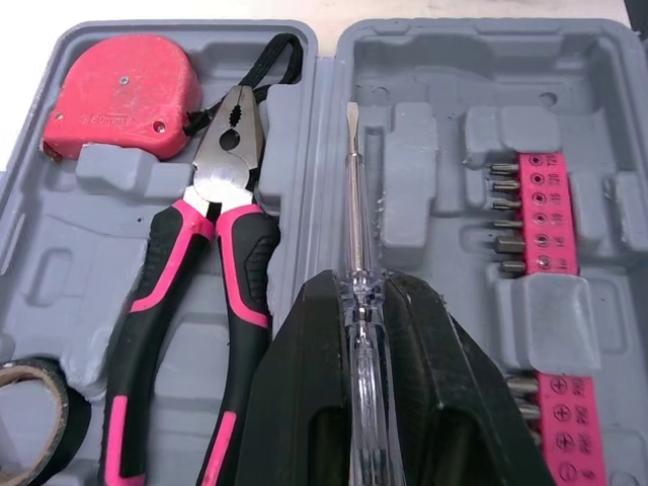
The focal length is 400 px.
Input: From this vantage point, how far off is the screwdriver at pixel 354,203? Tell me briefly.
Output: About 0.114 m.
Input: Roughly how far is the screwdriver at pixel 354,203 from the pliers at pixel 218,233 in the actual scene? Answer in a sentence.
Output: It's about 0.054 m.
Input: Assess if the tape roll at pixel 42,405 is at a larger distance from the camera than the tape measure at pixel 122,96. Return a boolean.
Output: false
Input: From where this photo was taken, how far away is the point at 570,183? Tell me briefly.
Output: About 0.139 m.
